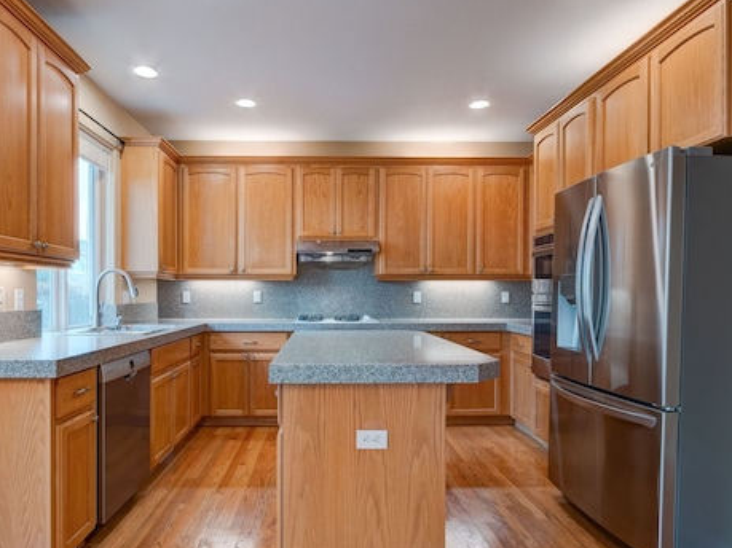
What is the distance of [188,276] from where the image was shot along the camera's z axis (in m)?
4.29

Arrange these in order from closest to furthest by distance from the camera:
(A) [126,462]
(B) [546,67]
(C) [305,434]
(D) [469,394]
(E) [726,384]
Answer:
1. (C) [305,434]
2. (E) [726,384]
3. (A) [126,462]
4. (B) [546,67]
5. (D) [469,394]

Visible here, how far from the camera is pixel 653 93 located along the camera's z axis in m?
2.39

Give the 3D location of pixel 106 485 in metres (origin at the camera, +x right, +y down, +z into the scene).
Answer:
(-1.25, 1.02, 2.15)

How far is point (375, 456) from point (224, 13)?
227 cm

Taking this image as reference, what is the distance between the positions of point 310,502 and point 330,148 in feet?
11.9

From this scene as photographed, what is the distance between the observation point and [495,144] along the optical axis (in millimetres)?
4803

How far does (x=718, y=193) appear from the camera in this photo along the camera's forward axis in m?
2.01

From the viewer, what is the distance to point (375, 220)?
14.6 ft

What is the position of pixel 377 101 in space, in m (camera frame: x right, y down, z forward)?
(0.08, -1.31, 3.66)

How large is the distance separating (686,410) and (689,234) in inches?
28.2

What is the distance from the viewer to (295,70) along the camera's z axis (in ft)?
10.2

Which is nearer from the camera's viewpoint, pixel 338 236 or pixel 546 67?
pixel 546 67

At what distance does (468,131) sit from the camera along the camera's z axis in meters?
4.48

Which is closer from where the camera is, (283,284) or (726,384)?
(726,384)

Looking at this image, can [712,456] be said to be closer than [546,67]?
Yes

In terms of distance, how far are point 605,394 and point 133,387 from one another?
7.94 feet

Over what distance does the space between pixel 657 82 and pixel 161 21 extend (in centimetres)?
251

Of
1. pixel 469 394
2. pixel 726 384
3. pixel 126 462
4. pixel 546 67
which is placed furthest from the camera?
pixel 469 394

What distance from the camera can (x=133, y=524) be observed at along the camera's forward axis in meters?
2.30

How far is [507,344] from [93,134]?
3.67m

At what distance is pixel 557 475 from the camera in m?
2.68

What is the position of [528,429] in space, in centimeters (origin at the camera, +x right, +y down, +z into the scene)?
(134, 129, 391)
